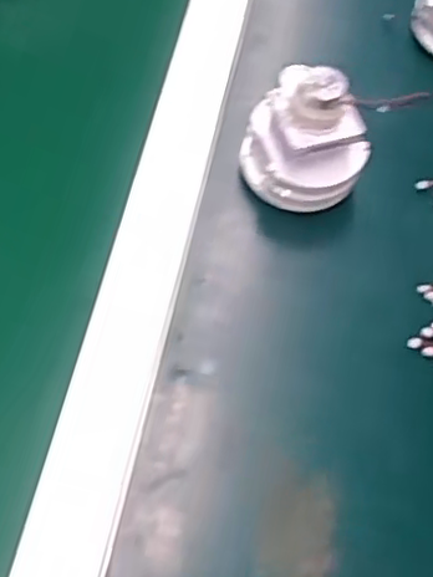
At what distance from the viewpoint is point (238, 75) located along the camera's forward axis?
50.8 cm

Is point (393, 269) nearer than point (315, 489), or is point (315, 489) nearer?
point (315, 489)

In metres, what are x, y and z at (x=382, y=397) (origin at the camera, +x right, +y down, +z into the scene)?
(0.089, 0.056, 0.429)

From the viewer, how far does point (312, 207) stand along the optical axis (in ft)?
1.496

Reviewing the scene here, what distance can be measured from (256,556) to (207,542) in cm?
2.4

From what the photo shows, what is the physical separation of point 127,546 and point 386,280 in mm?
197

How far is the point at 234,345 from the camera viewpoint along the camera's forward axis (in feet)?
1.422

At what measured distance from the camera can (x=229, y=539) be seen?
0.402 m

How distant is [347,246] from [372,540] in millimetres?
157

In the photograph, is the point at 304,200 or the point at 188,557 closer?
the point at 188,557

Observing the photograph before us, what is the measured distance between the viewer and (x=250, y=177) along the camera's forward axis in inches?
18.08

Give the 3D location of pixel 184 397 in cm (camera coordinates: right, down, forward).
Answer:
(-1.6, 5.4, 42.2)

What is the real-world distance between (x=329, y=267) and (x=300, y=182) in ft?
0.185

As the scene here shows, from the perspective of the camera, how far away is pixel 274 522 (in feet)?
1.331

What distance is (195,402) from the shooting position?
0.422 m

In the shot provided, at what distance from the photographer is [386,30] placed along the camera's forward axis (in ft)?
1.757

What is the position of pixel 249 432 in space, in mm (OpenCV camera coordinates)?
(18, 71, 420)

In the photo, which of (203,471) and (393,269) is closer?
(203,471)

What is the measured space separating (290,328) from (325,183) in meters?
0.083

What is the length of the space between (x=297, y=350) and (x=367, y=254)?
0.247ft

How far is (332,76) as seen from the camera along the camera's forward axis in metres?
0.406
